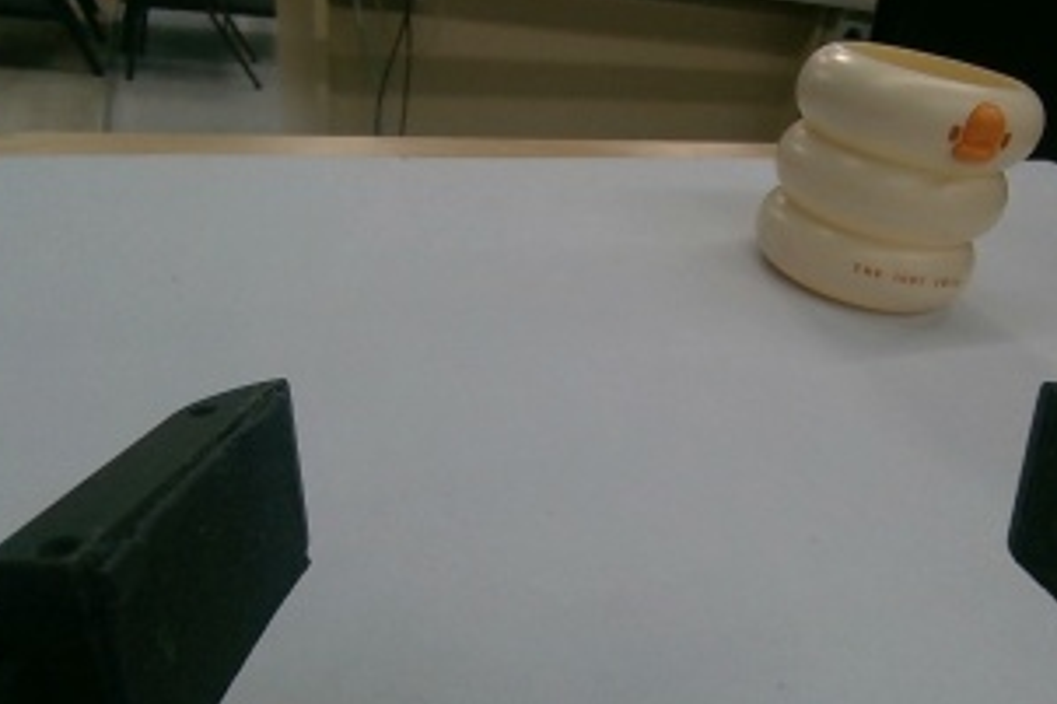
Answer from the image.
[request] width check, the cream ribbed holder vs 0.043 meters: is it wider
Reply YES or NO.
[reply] YES
